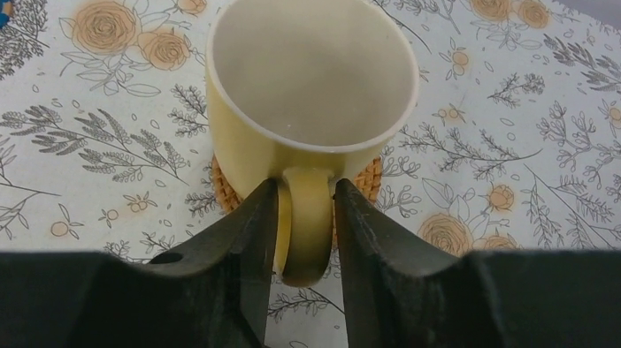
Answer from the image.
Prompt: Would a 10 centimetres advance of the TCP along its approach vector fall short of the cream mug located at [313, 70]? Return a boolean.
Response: False

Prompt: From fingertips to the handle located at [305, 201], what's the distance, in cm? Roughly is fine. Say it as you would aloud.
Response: Two centimetres

